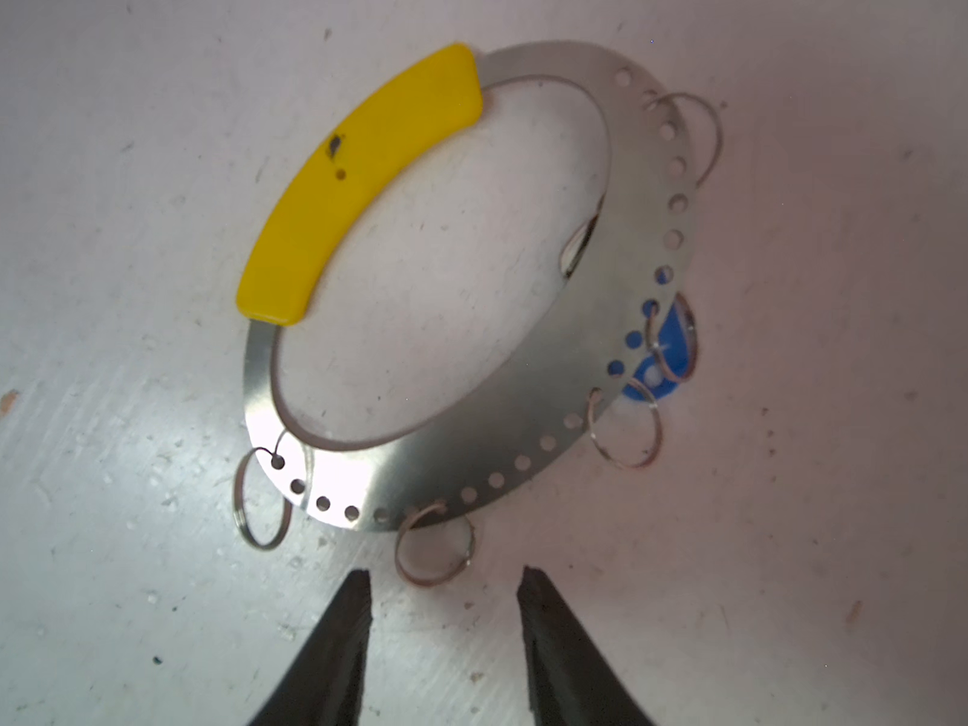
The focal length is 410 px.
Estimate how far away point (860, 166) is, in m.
0.111
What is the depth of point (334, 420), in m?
0.111
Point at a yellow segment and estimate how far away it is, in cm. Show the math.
Pixel: (429, 101)
Opposite edges: (240, 310), (469, 51)
Size in pixels = sqrt((469 - 240)^2 + (310 - 51)^2) = 346 px
Actual size: about 8.5 cm
Depth = focal length * actual size / size in pixels = 410 * 8.5 / 346 = 10.1 cm
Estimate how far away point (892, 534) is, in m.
0.119
